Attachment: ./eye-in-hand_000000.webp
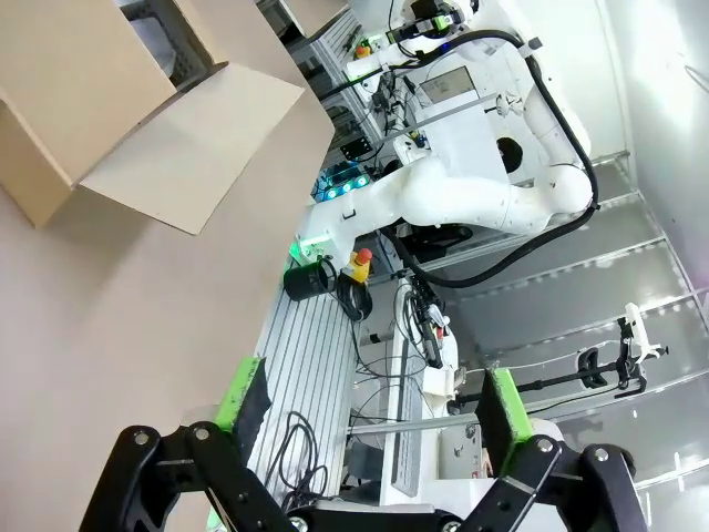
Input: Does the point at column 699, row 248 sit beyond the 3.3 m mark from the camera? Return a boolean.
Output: false
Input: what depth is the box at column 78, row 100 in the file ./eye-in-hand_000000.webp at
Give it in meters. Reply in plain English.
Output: About 0.29 m.
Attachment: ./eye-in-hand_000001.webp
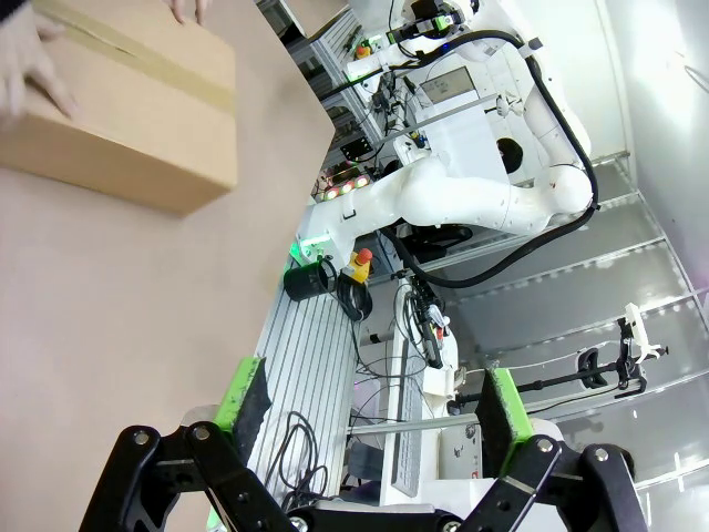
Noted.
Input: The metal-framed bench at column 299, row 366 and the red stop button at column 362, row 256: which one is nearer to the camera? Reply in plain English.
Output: The metal-framed bench, by the look of it.
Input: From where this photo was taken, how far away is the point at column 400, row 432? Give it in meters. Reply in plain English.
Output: It's 0.94 m away.
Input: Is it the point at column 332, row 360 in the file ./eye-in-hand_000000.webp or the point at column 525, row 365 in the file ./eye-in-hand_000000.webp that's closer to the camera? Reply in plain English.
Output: The point at column 332, row 360 in the file ./eye-in-hand_000000.webp, it seems.
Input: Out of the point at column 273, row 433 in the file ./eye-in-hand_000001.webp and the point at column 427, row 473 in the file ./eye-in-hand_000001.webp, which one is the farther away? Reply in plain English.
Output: The point at column 427, row 473 in the file ./eye-in-hand_000001.webp, by depth.
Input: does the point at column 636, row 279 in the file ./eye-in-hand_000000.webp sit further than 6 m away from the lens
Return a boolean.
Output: false
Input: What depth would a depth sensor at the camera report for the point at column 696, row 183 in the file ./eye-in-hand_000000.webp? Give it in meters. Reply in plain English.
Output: Its depth is about 1.97 m.
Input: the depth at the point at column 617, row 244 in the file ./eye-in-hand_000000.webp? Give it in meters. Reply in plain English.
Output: Around 2.79 m.
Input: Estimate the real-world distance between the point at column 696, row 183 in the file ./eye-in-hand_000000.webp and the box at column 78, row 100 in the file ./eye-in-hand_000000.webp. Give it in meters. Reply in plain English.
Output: Around 3.11 m, point to point.
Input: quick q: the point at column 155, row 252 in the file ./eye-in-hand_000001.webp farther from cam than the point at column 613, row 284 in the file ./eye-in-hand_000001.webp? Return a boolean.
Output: false
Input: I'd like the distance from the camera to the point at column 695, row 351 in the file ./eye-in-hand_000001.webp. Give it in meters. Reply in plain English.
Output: Roughly 2.00 m.
